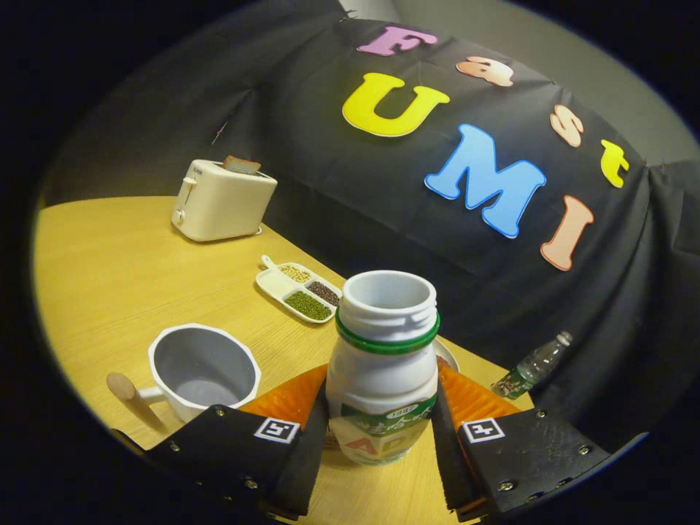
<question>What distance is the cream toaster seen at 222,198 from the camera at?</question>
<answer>Maybe 18.2 in.</answer>
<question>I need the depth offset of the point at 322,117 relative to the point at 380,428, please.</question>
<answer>Approximately 27.1 in.</answer>
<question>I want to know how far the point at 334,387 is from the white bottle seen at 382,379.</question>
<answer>That's roughly 1.1 in.</answer>
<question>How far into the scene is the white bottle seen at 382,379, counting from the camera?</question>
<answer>About 3.3 in.</answer>
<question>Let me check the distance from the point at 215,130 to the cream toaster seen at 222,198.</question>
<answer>Straight line: 36.4 in.</answer>
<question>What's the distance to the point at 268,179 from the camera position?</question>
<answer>22.7 in.</answer>
